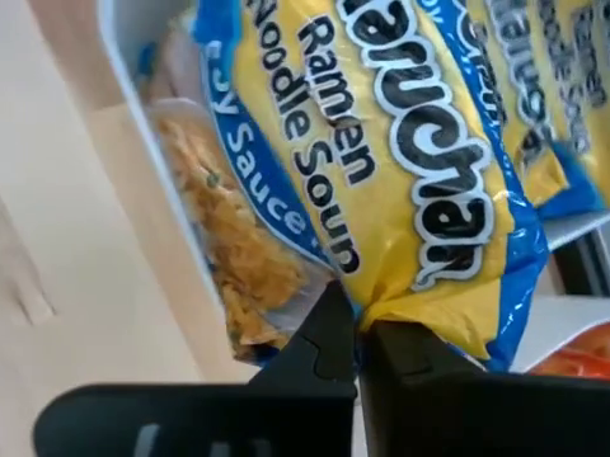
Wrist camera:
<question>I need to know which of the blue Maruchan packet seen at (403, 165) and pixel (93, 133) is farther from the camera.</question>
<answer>Looks like pixel (93, 133).</answer>
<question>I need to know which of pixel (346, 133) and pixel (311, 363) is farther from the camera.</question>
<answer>Looks like pixel (346, 133).</answer>
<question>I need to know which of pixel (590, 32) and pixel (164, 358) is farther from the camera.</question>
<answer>Looks like pixel (164, 358).</answer>
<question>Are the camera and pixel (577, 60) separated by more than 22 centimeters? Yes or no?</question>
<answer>no</answer>
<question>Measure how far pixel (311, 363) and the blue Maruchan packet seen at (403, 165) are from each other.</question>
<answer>Around 4.2 centimeters.</answer>
